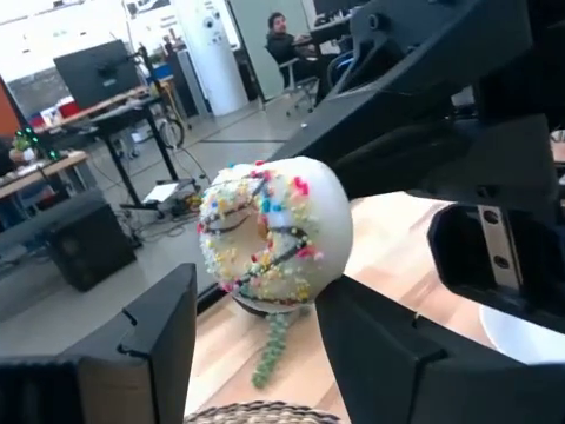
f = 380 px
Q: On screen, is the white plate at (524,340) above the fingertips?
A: no
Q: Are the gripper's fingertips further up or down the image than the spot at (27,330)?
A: up
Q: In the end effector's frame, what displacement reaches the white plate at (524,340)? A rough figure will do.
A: right by 11 inches, down by 7 inches, forward by 8 inches
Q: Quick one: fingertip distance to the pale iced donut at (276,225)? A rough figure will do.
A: approximately 1 inch
